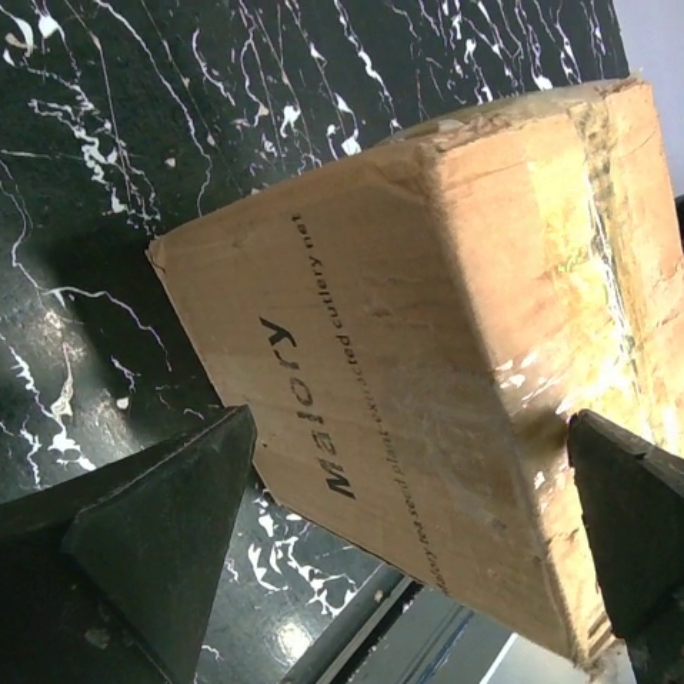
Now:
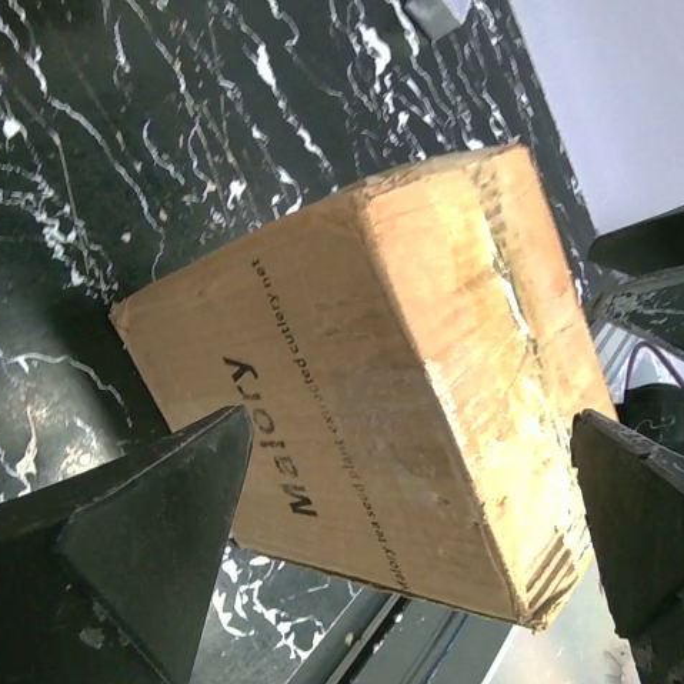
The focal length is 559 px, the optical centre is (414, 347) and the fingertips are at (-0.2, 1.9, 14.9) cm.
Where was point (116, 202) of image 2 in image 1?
[161, 120]
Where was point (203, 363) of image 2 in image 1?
[239, 319]
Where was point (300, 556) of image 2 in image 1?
[336, 528]
